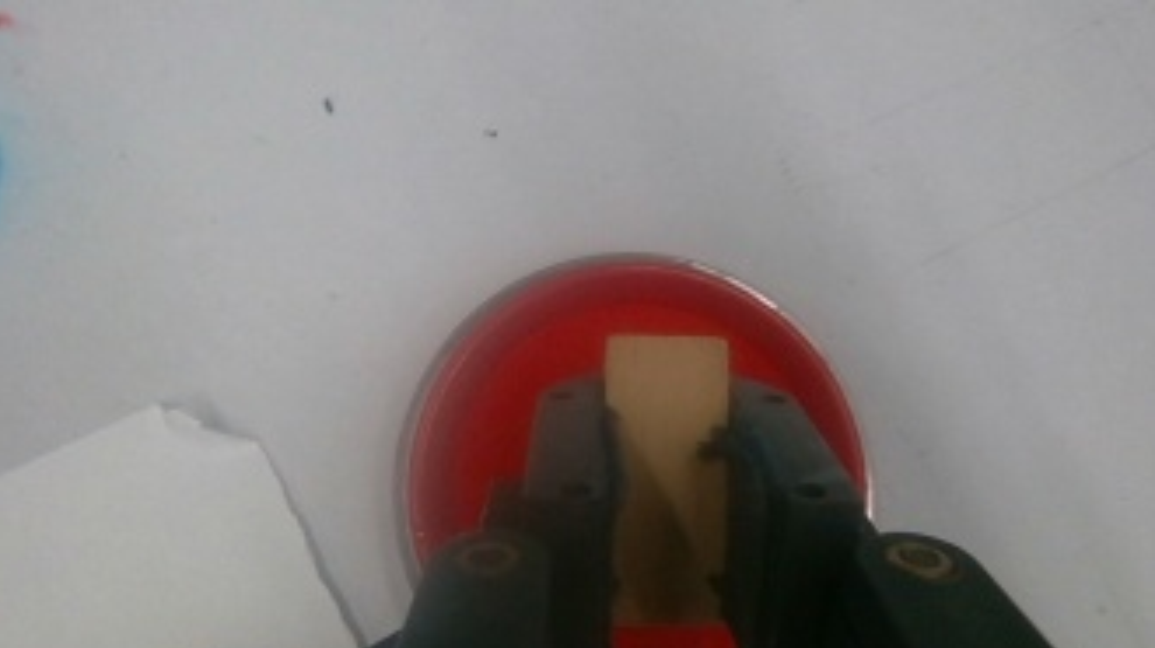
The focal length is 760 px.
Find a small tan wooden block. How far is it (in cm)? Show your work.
Pixel: (663, 369)
Endpoints: (666, 338), (666, 621)
Apparent size = 621 - 338 = 283 px
Physical size ≈ 3.5 cm
Depth = focal length × physical size / apparent size = 760 × 3.5 / 283 = 9.4 cm
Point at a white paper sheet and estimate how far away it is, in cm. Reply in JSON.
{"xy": [117, 565], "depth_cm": 12.7}
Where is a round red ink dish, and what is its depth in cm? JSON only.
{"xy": [523, 345], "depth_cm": 12.8}
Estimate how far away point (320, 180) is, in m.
0.142
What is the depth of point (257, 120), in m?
0.142
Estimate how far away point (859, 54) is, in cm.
15.8
